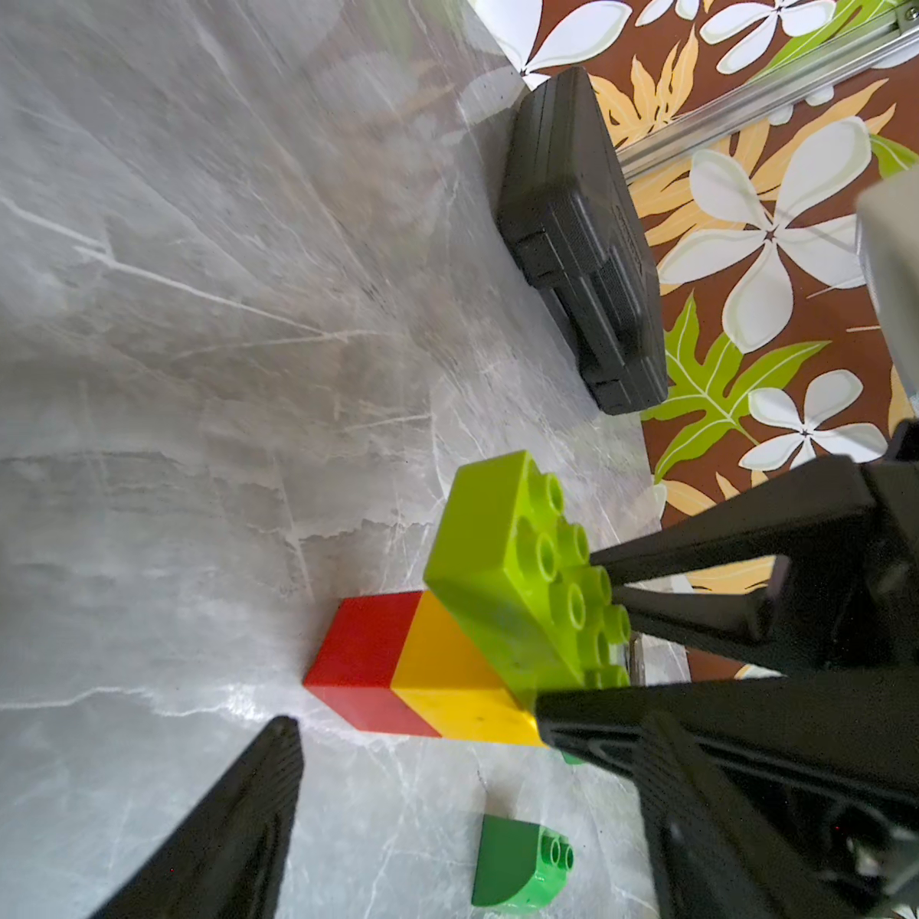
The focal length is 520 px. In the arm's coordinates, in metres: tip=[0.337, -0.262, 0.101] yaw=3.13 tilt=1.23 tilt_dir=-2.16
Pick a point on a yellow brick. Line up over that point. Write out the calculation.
Yellow brick: at (444, 681)
Spot straight below the gripper: (196, 737)
Error right in the picture ≈ 0.031 m
Error up in the picture ≈ 0.013 m
Picture right, in the arm's axes = (cos(yaw), sin(yaw)) = (cos(3.13), sin(3.13)) = (-1.000, 0.012)
Picture up, in the arm's axes = (-sin(yaw), cos(yaw)) = (-0.012, -1.000)
Move = error right * picture right + error up * picture up = 0.031 * (-1.000, 0.012) + 0.013 * (-0.012, -1.000) = (-0.031, -0.013) m
Target = tip + move = (0.337, -0.262) + (-0.031, -0.013) = (0.306, -0.275) m
Distance to move = sqrt((-0.031)^2 + (-0.013)^2) = 0.034 m
Lined up to begin with (within 0.02 m)? 0.034 >= 0.02, so no
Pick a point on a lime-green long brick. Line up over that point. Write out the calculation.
Lime-green long brick: at (515, 579)
Spot straight below the gripper: (196, 737)
Error right in the picture ≈ -0.002 m
Error up in the picture ≈ 0.027 m
Picture right, in the arm's axes = (cos(yaw), sin(yaw)) = (cos(3.13), sin(3.13)) = (-1.000, 0.012)
Picture up, in the arm's axes = (-sin(yaw), cos(yaw)) = (-0.012, -1.000)
Move = error right * picture right + error up * picture up = -0.002 * (-1.000, 0.012) + 0.027 * (-0.012, -1.000) = (0.002, -0.027) m
Target = tip + move = (0.337, -0.262) + (0.002, -0.027) = (0.339, -0.289) m
Distance to move = sqrt(0.002^2 + (-0.027)^2) = 0.027 m
Lined up to begin with (within 0.02 m)? 0.027 >= 0.02, so no
